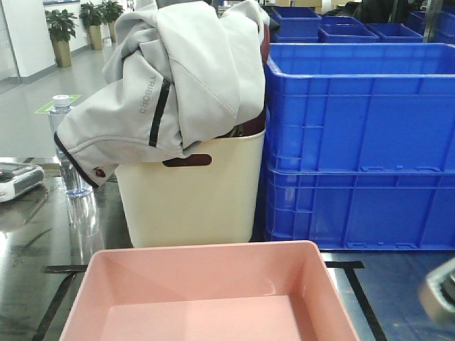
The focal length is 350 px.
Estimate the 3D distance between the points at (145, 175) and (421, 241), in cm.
51.0
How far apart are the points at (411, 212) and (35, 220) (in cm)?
74.3
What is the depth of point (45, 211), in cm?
77.5
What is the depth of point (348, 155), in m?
0.57
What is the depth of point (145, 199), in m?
0.57
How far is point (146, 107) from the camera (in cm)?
41.6
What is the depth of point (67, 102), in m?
0.74
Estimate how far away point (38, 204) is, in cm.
79.7
